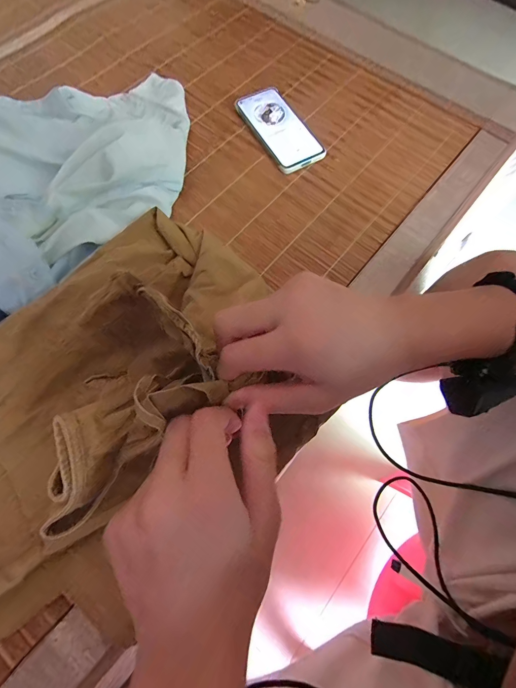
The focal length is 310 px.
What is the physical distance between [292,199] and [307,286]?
28.3 centimetres

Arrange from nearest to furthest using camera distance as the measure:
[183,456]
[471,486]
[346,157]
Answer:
[183,456] < [471,486] < [346,157]

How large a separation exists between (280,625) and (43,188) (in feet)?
2.886

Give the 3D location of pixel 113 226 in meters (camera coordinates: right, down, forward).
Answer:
(-0.183, -0.149, 0.397)

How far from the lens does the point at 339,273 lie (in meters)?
0.403

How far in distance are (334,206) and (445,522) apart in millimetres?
448

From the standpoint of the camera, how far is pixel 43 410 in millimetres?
323

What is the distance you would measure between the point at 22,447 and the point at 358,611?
0.746 meters

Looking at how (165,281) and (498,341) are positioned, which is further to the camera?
(165,281)

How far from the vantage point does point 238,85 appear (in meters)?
0.511

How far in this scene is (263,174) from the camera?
451mm

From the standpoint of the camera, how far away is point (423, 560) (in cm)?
44.6

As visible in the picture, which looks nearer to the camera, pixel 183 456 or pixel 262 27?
pixel 183 456

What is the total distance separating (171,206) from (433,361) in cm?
36.4

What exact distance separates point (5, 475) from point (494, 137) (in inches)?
30.28

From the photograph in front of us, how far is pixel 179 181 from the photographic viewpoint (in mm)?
421

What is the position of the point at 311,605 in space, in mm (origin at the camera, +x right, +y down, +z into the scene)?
(115, 563, 676)

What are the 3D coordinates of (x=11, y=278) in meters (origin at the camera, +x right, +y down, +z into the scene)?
(-0.260, -0.070, 0.331)

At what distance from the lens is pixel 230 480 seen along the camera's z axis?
177 millimetres

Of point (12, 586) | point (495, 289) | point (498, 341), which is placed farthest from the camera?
point (12, 586)

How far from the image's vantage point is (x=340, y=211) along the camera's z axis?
0.441m

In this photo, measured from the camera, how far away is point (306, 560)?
71.8cm

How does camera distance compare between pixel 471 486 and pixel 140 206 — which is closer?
pixel 471 486
